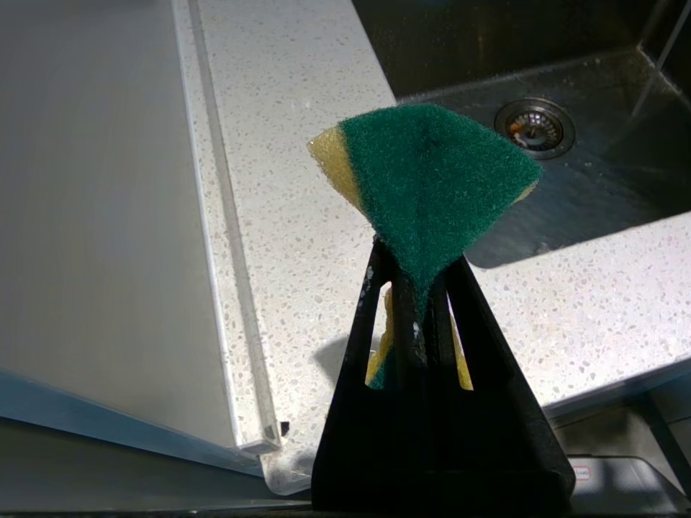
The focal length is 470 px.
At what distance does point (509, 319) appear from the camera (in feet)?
1.007

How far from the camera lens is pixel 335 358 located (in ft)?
1.010

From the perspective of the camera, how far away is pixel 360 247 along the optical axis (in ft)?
1.148

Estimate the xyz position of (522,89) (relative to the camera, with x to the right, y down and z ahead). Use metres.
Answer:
(0.274, -0.263, 0.713)

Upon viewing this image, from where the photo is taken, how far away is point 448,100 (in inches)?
27.79

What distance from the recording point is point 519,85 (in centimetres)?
71.4

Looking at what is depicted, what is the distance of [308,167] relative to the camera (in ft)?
1.271

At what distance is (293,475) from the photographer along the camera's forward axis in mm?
283

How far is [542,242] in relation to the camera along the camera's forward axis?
0.588 meters

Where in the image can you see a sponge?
(427,179)
